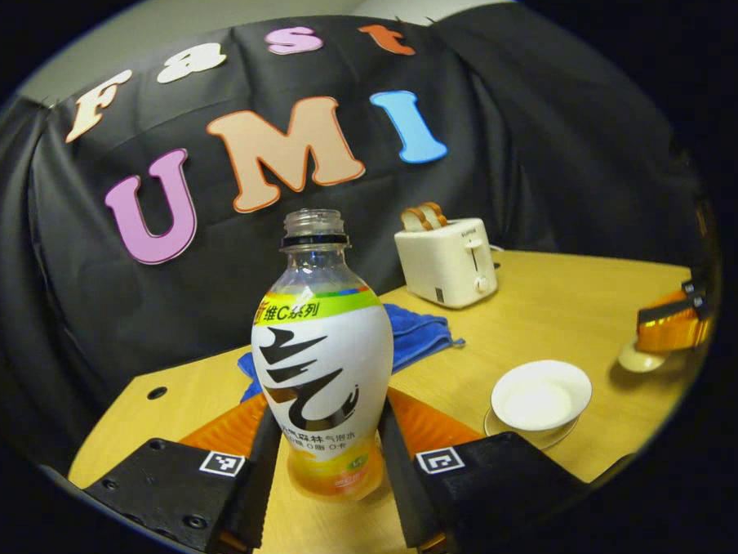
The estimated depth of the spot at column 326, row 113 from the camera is 55.2 centimeters.
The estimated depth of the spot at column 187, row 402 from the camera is 30.7 centimeters.
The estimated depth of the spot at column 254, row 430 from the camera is 8.2 centimeters.
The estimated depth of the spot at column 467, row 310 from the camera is 43.5 centimeters.
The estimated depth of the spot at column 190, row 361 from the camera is 50.8 centimeters.
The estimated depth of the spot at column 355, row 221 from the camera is 61.8 centimeters.
